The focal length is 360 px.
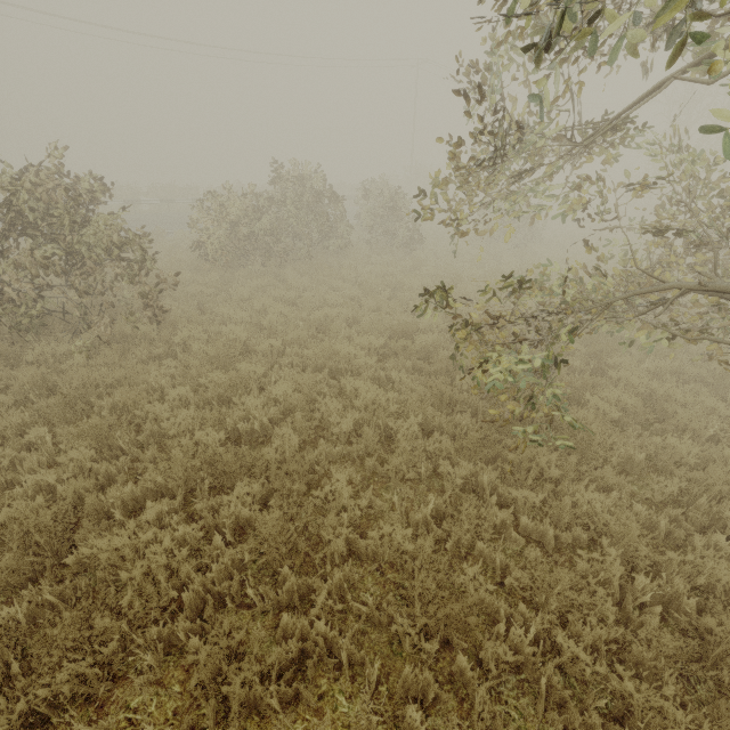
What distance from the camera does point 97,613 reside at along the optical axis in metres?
3.20

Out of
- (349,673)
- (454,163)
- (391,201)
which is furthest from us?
(391,201)

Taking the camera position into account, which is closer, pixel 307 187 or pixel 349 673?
pixel 349 673

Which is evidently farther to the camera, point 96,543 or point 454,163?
point 454,163

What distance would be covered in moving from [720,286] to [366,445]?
14.7 feet

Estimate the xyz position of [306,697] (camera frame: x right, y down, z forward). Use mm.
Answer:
(-459, 2598, 2852)

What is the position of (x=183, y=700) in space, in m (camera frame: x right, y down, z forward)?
(-1.48, 2.73, 2.97)

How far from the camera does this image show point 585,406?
5988mm

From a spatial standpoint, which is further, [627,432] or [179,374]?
[179,374]

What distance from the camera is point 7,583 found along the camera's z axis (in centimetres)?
364

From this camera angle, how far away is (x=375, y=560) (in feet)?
13.3

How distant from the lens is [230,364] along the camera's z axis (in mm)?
7305

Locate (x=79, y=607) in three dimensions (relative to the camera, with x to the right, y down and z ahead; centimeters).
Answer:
(-243, 206, 311)

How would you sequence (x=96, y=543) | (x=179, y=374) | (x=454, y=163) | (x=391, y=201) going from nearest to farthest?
(x=96, y=543) → (x=454, y=163) → (x=179, y=374) → (x=391, y=201)

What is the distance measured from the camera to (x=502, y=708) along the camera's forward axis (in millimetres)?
2984

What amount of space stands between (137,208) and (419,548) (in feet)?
99.3

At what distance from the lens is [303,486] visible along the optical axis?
174 inches

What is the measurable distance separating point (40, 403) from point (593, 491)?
8.32 meters

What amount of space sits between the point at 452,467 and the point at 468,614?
2.06 metres

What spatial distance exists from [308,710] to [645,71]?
23.8ft

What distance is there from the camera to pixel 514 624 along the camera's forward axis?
322 centimetres

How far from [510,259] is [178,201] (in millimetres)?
22210

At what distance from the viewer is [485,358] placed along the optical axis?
14.2 feet
